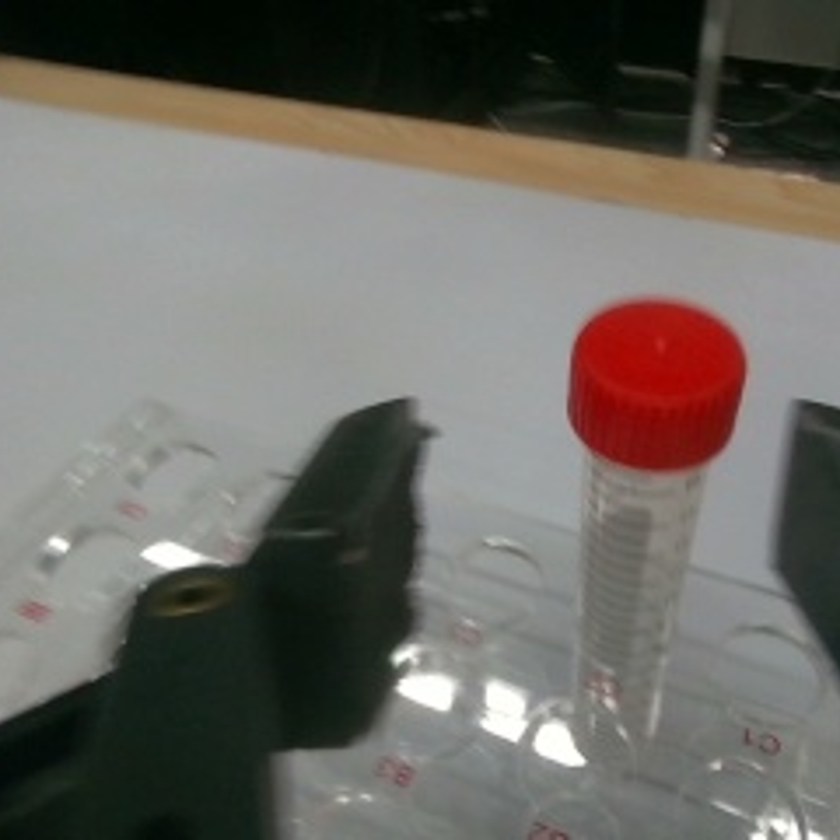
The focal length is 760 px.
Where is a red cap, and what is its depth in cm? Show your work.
Location: (656, 355)
Edge pixels: (572, 385), (740, 385)
Size in the image = 740 − 572 = 168 px
Physical size ≈ 1.9 cm
Depth = focal length × physical size / size in the image = 760 × 1.9 / 168 = 8.6 cm
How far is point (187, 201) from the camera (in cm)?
38.7
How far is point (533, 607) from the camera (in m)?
0.209
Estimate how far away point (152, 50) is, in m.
1.431
